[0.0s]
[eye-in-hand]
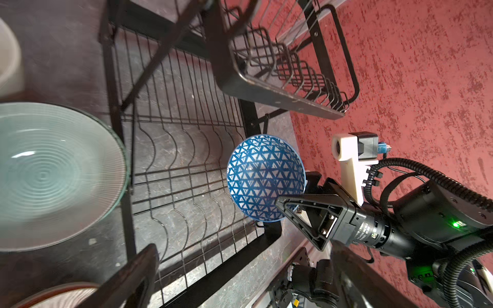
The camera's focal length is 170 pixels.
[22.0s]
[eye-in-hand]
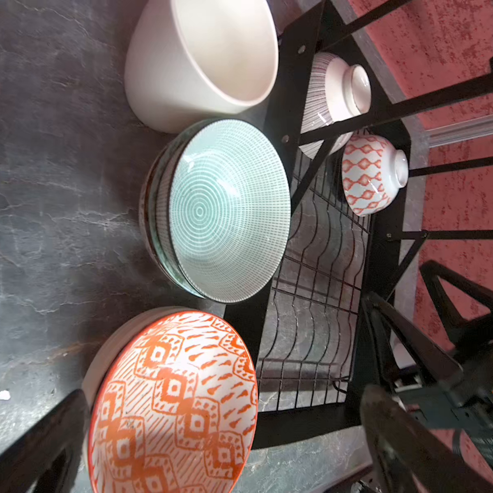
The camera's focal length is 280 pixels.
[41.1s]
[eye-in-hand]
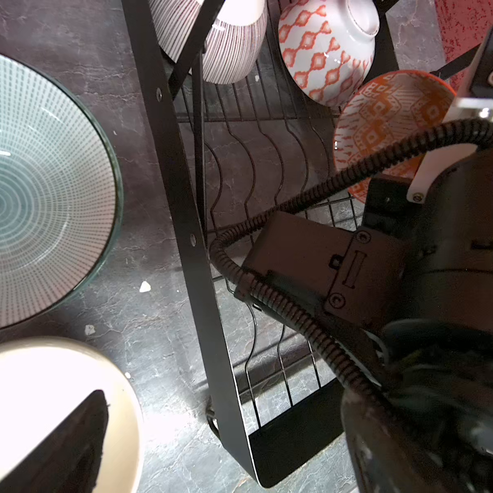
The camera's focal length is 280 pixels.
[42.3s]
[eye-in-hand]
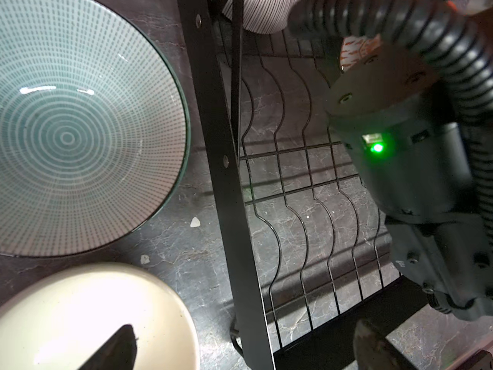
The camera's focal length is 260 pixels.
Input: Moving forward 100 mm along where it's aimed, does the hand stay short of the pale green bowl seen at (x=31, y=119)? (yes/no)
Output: no
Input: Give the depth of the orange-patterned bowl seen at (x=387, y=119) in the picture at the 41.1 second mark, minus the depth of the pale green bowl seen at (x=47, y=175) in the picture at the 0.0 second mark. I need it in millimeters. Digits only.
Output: 99
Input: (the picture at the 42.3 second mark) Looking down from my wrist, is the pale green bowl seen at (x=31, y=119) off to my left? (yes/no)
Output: yes
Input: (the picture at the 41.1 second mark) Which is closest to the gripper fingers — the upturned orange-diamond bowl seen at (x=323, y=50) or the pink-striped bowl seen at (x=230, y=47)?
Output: pink-striped bowl
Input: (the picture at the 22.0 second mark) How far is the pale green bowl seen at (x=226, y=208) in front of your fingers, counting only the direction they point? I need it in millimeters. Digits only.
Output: 163
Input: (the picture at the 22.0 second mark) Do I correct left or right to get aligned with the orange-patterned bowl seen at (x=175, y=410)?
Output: left
